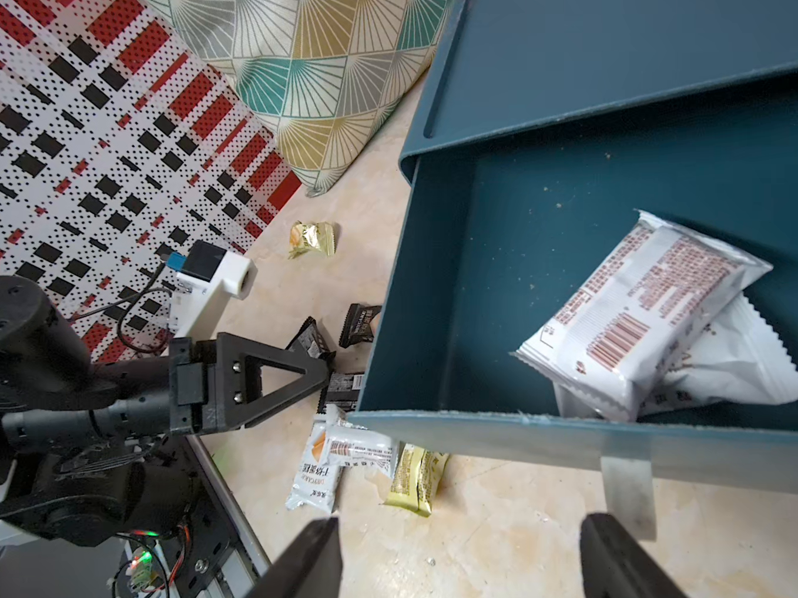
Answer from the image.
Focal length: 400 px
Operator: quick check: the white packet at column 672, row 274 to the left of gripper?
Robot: Nope
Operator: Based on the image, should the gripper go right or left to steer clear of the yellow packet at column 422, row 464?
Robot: Right
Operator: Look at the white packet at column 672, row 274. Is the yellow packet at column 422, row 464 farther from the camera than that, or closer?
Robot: Farther
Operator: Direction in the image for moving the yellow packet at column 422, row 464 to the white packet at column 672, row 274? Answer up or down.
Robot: Up
